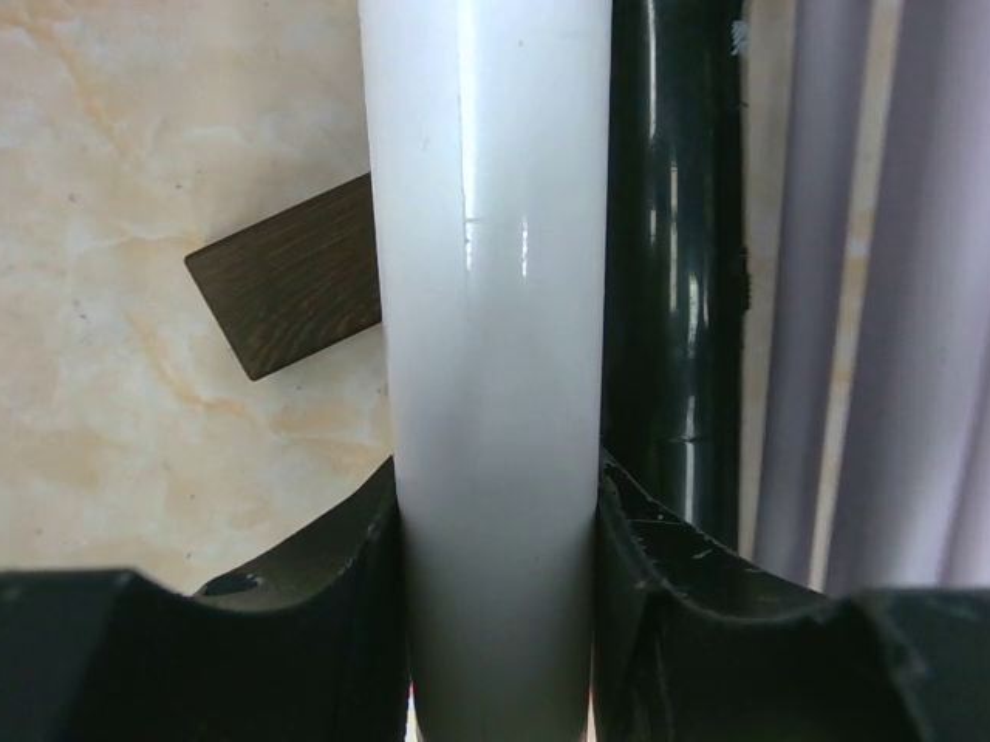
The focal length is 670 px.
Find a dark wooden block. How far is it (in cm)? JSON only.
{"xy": [285, 277], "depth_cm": 14.1}
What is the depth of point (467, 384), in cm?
9.0
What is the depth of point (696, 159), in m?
0.135
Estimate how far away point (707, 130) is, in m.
0.134
